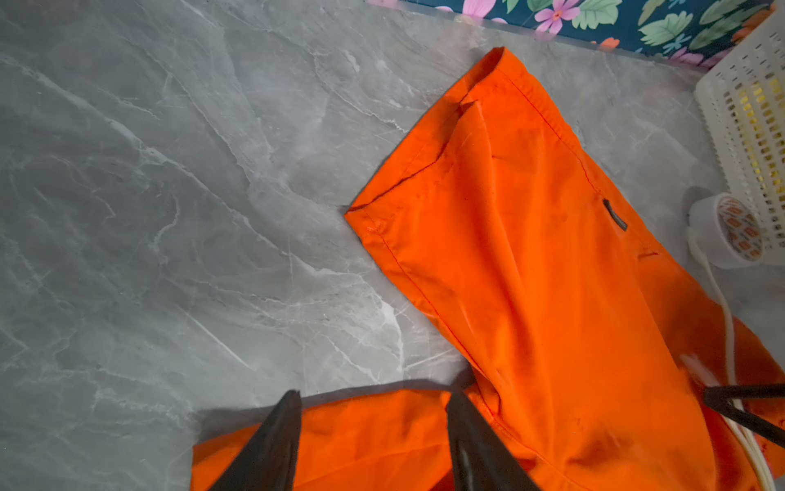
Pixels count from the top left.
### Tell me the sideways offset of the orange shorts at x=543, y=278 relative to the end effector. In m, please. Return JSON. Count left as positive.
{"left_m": -0.168}

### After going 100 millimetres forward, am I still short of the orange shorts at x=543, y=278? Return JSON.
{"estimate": true}

